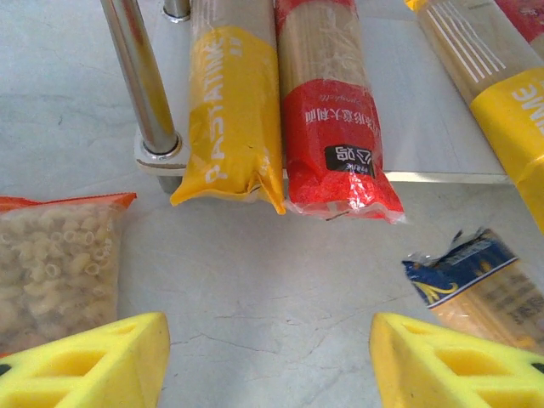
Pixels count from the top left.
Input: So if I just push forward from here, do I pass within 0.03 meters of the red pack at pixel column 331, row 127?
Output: no
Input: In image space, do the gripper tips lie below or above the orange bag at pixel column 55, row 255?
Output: below
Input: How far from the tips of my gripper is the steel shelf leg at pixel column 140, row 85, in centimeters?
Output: 16.0 centimeters
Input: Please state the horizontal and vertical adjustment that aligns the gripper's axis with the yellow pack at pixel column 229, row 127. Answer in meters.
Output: left by 0.024 meters, then up by 0.024 meters
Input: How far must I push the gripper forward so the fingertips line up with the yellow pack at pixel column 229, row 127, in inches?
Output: 5.6 inches
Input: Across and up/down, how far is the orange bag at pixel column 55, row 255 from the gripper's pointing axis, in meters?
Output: left by 0.150 meters, then down by 0.062 meters
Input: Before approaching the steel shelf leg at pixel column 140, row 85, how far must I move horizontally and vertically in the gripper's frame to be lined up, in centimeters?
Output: left by 7.3 centimeters, then up by 5.1 centimeters
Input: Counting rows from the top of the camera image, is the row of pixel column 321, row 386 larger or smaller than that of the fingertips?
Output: larger
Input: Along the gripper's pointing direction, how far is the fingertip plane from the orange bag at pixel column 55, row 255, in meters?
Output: 0.127 meters
